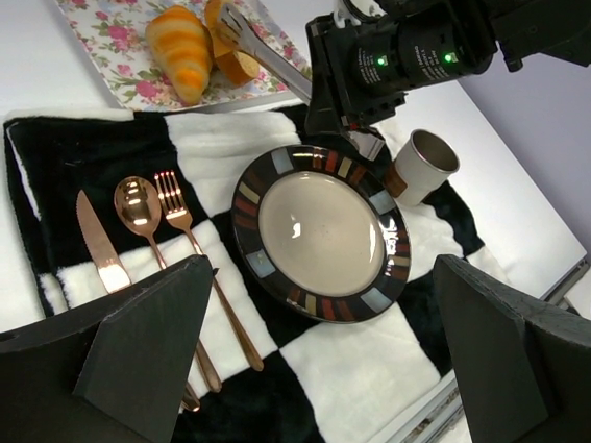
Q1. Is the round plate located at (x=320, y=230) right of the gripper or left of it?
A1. Left for the round plate located at (x=320, y=230).

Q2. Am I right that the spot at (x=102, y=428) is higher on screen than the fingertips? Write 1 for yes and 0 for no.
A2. 0.

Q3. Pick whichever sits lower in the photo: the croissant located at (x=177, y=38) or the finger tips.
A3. In the photo, the finger tips appear lower than the croissant located at (x=177, y=38).

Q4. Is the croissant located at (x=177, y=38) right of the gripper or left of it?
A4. Left for the croissant located at (x=177, y=38).

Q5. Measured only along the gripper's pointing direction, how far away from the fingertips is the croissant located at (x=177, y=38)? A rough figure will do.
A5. Approx. 15 in.

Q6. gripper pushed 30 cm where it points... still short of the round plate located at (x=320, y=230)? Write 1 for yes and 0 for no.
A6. 0

